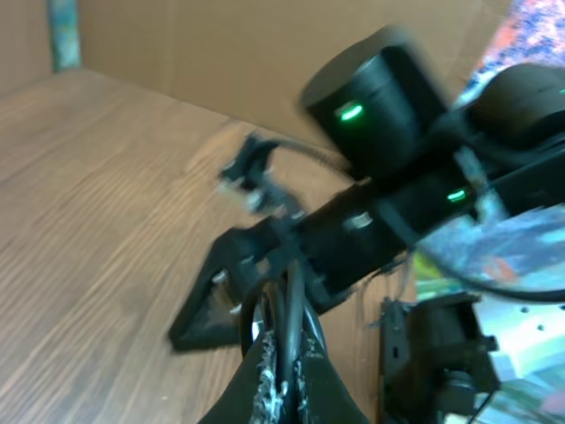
Input: What is the depth value of pixel column 365, row 116?
Output: 19.3 centimetres
Input: What's the depth of pixel column 124, row 26 in this frame?
Output: 81.1 centimetres
Input: Tell me the distance between the camera and pixel column 399, row 315.
Output: 51.6 centimetres
Input: If I'm looking through this camera, how far away is pixel column 401, row 214?
Output: 22.6 centimetres
Input: With pixel column 559, row 330 as zero, what's the depth of pixel column 13, row 282?
Output: 15.5 centimetres
Input: Compute the norm of the vector from pixel column 13, row 282 to pixel column 365, row 116.
Output: 44.9 centimetres
Input: What's the camera's distance to pixel column 258, row 237?
Output: 23.1 centimetres
